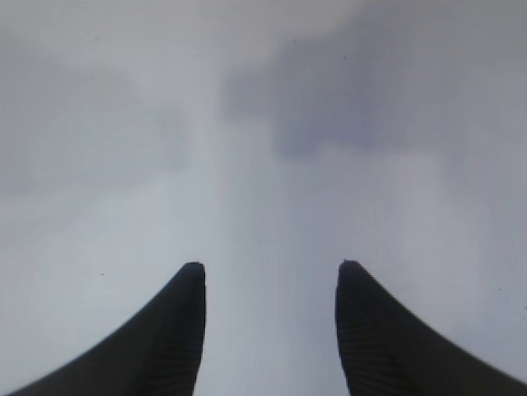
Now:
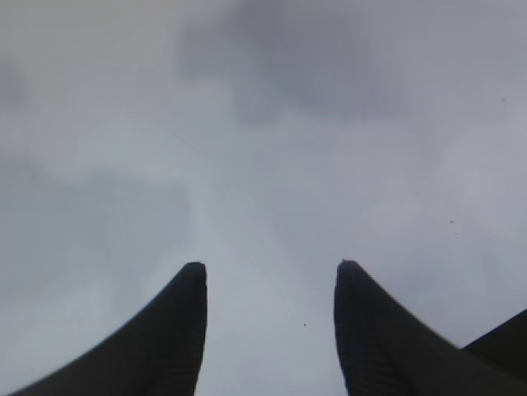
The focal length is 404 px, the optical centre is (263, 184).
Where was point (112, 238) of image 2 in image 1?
[239, 192]
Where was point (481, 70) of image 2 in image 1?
out of view
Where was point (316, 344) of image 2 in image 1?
hidden
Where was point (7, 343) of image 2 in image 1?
[92, 247]
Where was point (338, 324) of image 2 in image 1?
on the gripper
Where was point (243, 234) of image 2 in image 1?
[354, 241]
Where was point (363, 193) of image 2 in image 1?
[472, 250]
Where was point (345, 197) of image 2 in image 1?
[456, 247]
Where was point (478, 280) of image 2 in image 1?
[524, 364]
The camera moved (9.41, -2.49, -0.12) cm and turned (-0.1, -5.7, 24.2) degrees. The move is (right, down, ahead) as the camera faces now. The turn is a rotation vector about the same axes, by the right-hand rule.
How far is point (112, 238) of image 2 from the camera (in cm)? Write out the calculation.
In image 1: (239, 192)
Lens distortion: small
With the camera's turn undone = (239, 192) rotated by (0.1, 5.7, -24.2) degrees = (283, 192)
Shift in x = 283 − 112 = 171 px
Pixels from centre = 283 − 263 = 20 px
Depth = (focal length × move right − pixels from centre × move ahead) / shift = (404 × 9.41 − 20 × (-0.12)) / 171 = (3801.64 − (-2.4)) / 171 = 3804.04 / 171 = 22.2 cm
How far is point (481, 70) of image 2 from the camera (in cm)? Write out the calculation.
In image 1: out of view, so can't triangulate
Depth by eye ≈ 22.4 cm
